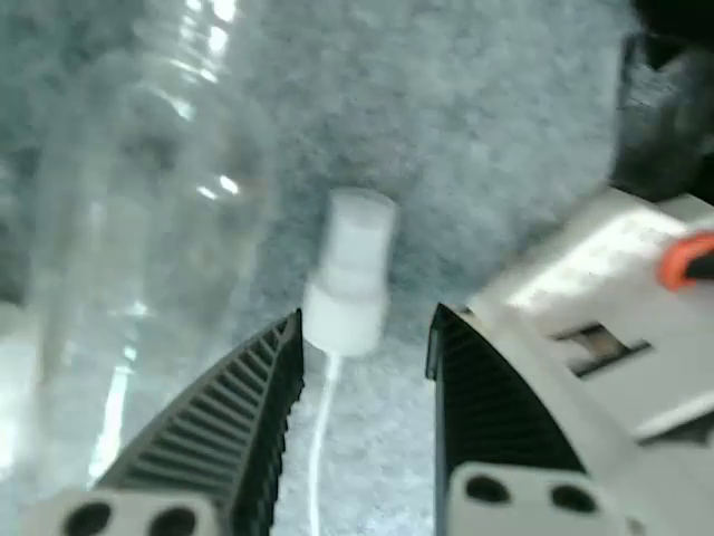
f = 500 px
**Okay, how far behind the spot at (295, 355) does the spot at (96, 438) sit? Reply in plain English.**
Looks like 3.9cm.

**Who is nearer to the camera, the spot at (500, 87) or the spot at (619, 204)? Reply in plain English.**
The closer one is the spot at (500, 87).

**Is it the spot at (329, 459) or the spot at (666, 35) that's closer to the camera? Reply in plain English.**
The spot at (666, 35), I think.

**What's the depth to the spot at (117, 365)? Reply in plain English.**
It's roughly 15.2cm from the lens.

